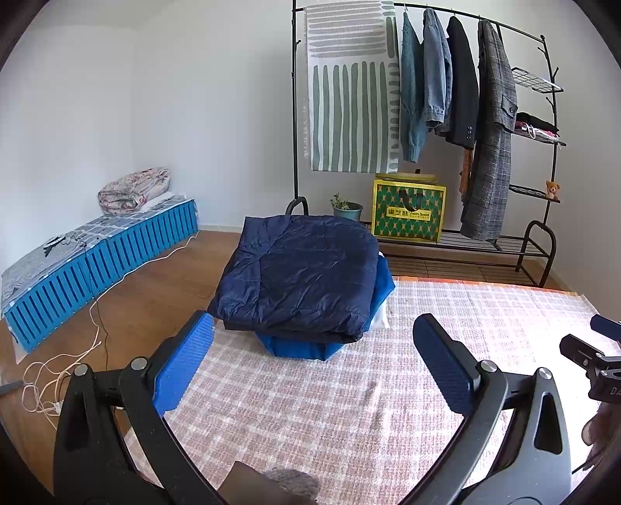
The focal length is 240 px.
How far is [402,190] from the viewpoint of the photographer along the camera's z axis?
1.002 m

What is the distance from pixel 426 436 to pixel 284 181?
1.622 m

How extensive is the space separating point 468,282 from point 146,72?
2.998 meters

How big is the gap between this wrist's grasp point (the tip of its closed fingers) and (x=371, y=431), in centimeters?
28.9

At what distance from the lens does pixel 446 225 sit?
130.3 cm

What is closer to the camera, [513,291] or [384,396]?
[384,396]

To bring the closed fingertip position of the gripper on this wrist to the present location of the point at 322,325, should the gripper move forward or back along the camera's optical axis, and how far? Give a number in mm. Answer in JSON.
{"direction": "forward", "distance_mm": 218}

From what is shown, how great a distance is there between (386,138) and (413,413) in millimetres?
1042

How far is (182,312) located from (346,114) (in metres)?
1.227

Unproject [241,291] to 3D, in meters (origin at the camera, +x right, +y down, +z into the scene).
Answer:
(-0.127, 0.083, 0.414)

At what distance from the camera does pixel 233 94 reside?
145.7 cm

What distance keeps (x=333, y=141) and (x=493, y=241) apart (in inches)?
35.82

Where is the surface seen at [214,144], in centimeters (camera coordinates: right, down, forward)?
(-77.0, -80.4, 168.1)

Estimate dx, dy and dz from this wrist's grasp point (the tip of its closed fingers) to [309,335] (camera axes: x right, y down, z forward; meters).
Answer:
(-0.002, 0.110, 0.238)

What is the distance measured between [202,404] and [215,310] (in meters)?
0.183

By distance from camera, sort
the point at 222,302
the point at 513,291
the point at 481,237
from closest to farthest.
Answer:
1. the point at 222,302
2. the point at 513,291
3. the point at 481,237

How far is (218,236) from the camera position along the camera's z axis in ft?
6.237

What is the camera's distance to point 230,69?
136.7 cm

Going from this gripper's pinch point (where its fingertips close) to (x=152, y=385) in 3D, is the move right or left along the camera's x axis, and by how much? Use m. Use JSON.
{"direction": "left", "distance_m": 0.054}

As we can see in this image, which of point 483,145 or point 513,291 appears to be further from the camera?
point 483,145

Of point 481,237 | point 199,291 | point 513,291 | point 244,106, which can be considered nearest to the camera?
point 513,291

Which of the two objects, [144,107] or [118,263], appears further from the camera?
[144,107]

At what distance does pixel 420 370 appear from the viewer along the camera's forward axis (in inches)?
14.02

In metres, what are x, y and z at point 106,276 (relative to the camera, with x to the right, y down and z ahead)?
(-1.369, 0.208, 1.157)

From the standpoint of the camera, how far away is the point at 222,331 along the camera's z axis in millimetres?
515

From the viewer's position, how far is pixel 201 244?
5.814 feet

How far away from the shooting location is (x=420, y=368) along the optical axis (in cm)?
36.0
